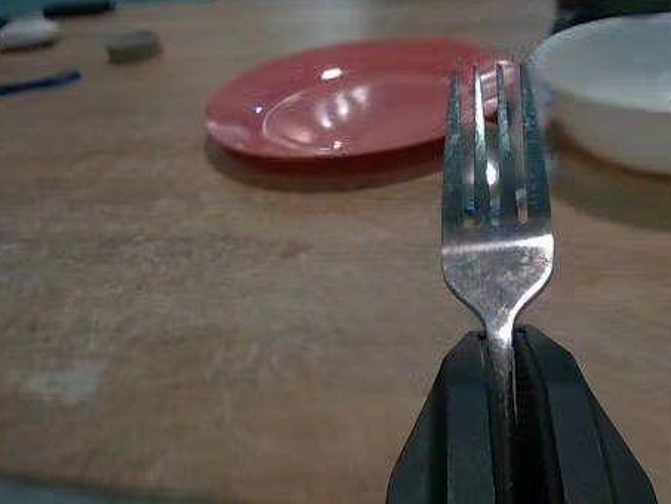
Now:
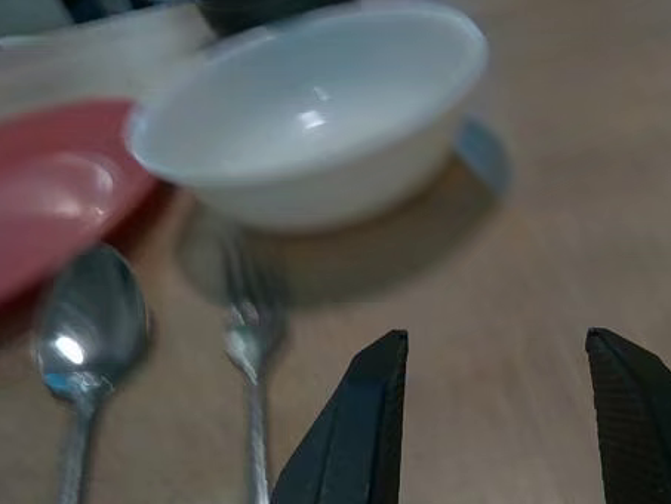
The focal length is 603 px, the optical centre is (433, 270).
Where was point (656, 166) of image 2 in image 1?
out of view
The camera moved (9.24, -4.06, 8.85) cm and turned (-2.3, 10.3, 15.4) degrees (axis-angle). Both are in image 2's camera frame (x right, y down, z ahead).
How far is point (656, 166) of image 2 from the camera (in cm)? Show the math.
Same point in image 1: out of view, so can't triangulate
Estimated depth ≈ 24.0 cm
